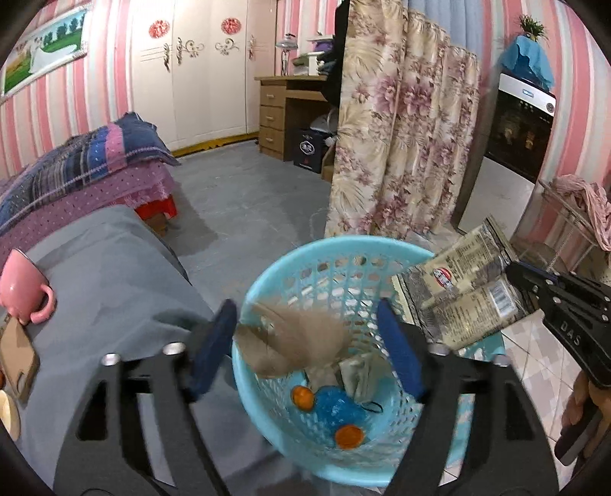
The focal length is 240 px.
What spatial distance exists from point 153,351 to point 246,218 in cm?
111.2

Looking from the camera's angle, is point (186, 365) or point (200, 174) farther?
point (200, 174)

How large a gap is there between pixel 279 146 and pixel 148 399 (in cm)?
200.2

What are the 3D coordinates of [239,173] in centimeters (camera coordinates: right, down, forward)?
(-50.1, -53.1, 170.7)

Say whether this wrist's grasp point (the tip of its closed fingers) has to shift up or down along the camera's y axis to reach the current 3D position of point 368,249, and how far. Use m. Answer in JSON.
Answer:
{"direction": "up", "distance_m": 0.027}

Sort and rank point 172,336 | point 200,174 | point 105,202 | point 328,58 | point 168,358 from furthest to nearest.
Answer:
point 200,174, point 328,58, point 105,202, point 172,336, point 168,358

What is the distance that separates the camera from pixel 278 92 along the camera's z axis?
160.2cm

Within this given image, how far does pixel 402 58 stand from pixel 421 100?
170mm

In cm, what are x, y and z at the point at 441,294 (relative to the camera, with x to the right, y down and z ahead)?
(12.6, 4.7, 18.8)

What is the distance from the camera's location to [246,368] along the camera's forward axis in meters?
0.15

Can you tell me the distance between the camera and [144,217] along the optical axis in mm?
892

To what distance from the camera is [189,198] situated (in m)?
1.37

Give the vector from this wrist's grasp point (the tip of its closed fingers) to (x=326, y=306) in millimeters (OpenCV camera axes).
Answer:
(29, 49, 173)

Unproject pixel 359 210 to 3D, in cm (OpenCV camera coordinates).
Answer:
(15.7, -9.3, 67.2)

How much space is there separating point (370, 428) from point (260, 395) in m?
0.27

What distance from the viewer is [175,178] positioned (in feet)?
5.32

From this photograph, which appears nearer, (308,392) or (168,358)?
(168,358)

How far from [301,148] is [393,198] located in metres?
1.23

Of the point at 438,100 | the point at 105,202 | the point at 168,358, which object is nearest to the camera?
the point at 168,358

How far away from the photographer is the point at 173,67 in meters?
1.48

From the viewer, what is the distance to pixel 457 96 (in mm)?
649

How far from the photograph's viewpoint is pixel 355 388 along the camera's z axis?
0.30 metres

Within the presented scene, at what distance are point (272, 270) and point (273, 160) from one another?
187.9 cm

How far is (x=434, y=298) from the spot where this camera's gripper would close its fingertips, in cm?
13.5

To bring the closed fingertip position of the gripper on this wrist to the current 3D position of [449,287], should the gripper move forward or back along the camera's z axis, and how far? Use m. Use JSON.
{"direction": "forward", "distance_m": 0.054}

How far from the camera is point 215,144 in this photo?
225.2 cm
